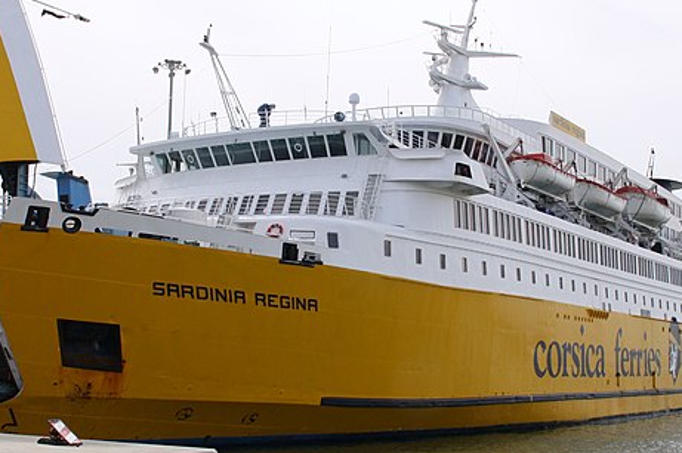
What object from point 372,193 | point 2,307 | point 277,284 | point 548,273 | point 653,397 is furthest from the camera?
point 653,397

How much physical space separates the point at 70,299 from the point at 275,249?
12.7 ft

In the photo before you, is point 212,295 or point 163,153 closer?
point 212,295

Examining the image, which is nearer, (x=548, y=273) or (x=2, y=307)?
(x=2, y=307)

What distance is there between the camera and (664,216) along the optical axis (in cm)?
3760

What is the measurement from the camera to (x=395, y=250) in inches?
808

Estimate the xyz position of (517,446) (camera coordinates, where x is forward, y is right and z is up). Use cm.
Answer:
(2195, 359, -450)

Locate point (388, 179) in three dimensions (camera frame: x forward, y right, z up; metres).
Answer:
(21.51, 0.95, 0.94)

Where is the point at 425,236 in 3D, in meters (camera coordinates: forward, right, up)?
(21.56, 1.70, -0.19)

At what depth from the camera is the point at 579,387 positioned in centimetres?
2832

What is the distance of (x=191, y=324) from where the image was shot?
638 inches

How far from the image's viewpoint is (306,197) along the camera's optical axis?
70.4ft

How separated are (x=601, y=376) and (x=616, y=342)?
1711mm

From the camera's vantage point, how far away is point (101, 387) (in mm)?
15341

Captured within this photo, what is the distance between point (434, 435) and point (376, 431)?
2.36 m

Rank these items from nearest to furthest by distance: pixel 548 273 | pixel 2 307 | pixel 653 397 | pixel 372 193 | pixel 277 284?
1. pixel 2 307
2. pixel 277 284
3. pixel 372 193
4. pixel 548 273
5. pixel 653 397

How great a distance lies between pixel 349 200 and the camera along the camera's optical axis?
70.4ft

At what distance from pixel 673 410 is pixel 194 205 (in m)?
21.2

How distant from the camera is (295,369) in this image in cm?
1781

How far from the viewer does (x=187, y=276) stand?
638 inches

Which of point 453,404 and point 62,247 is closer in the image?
point 62,247

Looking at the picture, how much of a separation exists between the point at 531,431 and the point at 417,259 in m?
6.79

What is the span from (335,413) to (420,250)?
4135 mm
